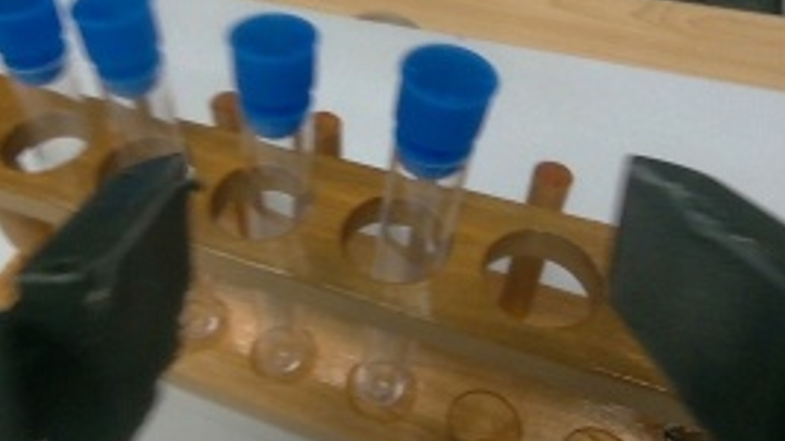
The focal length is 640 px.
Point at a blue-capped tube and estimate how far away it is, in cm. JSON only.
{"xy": [116, 10], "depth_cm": 12.2}
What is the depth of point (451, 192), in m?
0.12
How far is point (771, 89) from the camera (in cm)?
31.4
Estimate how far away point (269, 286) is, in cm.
13.2
